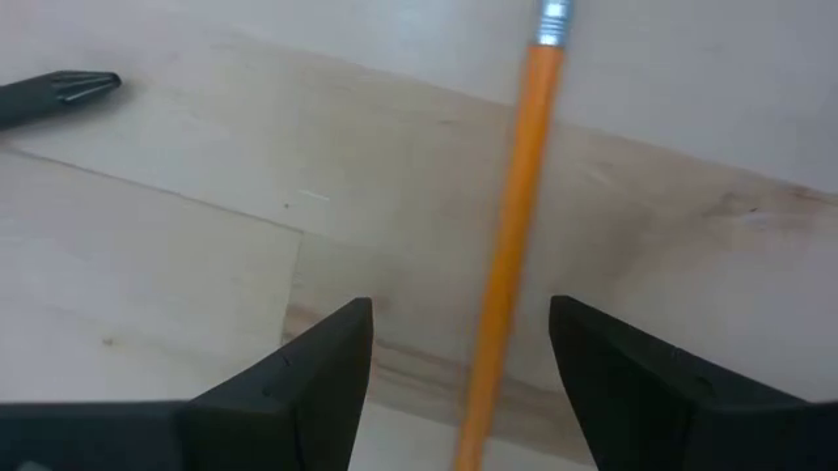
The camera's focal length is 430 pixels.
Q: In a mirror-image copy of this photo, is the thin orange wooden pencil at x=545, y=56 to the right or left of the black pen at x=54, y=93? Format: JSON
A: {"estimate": "left"}
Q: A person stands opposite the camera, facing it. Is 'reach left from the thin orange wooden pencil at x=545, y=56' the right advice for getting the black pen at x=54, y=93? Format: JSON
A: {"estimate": "no"}
